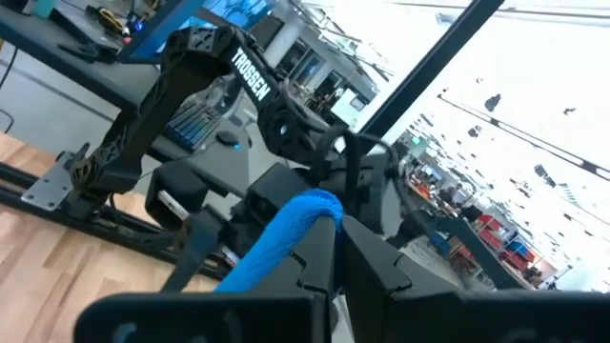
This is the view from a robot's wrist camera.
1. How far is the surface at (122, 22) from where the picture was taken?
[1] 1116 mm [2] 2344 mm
[1]
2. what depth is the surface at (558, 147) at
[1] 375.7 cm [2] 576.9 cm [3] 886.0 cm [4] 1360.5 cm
[1]
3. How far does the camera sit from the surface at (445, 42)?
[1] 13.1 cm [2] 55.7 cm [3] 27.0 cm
[2]
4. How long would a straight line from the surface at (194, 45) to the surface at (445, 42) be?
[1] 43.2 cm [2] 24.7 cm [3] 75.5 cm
[1]
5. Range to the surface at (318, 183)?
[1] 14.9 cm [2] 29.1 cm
[2]
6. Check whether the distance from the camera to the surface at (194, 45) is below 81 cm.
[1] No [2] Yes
[2]
